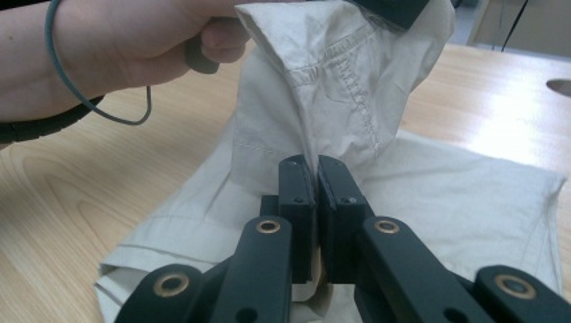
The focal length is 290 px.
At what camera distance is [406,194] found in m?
0.193

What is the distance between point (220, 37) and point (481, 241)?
0.189 meters

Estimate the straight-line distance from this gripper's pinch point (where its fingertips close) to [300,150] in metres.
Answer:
0.014

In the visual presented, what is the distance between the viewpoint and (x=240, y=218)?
0.604 ft

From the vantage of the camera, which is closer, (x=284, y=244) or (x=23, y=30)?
(x=284, y=244)

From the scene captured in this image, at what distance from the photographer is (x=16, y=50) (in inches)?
6.08

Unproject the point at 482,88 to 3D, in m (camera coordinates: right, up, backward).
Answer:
(0.220, 0.082, -0.321)

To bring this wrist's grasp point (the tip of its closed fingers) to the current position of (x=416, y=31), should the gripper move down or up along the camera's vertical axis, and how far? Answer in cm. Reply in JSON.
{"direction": "up", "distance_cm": 8.2}

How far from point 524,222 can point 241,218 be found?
0.166 m

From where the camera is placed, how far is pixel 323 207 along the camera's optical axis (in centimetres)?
8.5

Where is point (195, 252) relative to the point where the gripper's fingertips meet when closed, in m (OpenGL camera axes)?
(-0.060, -0.044, -0.055)

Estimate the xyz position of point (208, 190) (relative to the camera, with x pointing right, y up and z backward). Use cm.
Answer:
(-5.3, -2.0, -20.6)

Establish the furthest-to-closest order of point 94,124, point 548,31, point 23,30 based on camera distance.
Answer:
point 548,31 > point 94,124 > point 23,30

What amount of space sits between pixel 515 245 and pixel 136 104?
1.119 feet

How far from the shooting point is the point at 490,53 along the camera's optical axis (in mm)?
397

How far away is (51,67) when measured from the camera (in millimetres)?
163

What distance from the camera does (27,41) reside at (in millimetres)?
155

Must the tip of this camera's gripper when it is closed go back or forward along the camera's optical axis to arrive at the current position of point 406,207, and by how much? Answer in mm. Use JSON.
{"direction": "forward", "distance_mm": 73}

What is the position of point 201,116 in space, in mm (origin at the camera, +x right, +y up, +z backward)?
(-82, 46, -290)

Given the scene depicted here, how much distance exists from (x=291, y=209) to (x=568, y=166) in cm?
25.8

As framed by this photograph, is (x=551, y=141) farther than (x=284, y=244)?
Yes

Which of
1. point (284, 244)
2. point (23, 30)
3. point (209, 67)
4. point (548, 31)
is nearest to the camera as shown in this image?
point (284, 244)

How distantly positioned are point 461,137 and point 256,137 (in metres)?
0.209

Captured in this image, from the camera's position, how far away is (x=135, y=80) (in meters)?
0.189

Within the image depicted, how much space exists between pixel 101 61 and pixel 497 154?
11.44 inches

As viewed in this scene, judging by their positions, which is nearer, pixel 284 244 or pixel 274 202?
pixel 284 244

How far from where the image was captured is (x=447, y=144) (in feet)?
0.741
